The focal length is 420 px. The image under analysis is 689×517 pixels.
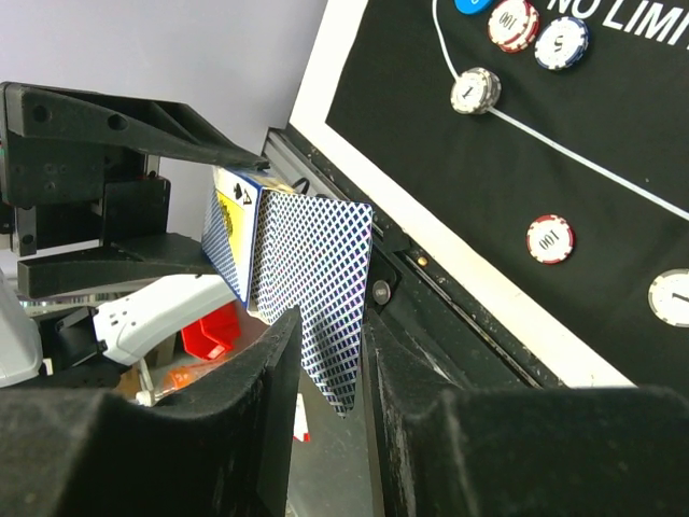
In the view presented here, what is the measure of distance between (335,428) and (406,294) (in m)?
0.255

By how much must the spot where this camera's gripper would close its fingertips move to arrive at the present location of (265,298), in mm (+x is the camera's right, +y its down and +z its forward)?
(-33, -1, 54)

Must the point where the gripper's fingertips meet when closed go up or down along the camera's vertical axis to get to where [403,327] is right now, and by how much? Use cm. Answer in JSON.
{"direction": "down", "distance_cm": 6.1}

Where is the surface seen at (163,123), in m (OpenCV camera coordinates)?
(-0.110, -0.082, 0.250)

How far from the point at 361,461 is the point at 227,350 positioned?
0.375 metres

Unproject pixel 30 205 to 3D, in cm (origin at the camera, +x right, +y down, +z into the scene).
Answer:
(-16.6, -2.9, 21.8)

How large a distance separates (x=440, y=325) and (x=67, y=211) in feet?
1.199

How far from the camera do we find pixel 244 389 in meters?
0.079

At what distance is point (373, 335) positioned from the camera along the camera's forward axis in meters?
0.114

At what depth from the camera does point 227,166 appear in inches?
9.54

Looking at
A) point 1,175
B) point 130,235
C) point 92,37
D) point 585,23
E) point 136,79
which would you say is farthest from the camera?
point 136,79

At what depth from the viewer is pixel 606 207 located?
33.5 centimetres

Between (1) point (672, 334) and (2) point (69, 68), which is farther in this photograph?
(2) point (69, 68)

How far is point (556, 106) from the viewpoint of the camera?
1.190 ft

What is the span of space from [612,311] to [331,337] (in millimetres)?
281

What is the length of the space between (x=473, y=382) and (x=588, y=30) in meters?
0.337

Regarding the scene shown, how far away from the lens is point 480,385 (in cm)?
43.4

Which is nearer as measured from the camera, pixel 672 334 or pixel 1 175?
pixel 1 175

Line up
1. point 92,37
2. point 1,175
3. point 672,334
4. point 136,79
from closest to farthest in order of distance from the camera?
point 1,175 → point 672,334 → point 92,37 → point 136,79

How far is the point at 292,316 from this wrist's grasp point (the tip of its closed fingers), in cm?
1.8

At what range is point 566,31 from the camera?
0.340 meters

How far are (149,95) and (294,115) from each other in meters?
0.214

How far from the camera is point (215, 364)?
79.1cm

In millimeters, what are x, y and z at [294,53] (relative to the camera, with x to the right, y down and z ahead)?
(-85, -333, 675)

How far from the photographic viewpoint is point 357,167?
56.6 centimetres

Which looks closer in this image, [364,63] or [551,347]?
[551,347]

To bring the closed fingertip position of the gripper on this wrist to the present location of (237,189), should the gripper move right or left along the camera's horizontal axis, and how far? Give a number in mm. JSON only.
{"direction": "left", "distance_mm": 52}
